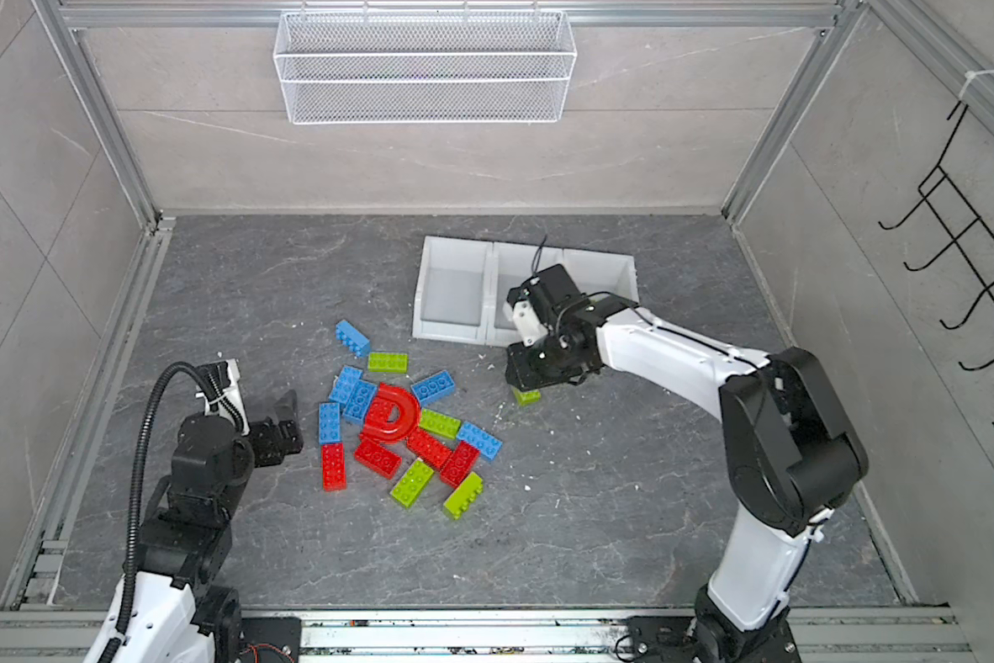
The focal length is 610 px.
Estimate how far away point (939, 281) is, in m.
0.803
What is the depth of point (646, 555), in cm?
82.9
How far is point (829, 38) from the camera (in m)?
0.955
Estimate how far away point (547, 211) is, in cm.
124.7
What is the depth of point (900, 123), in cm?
86.6
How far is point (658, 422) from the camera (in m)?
0.950
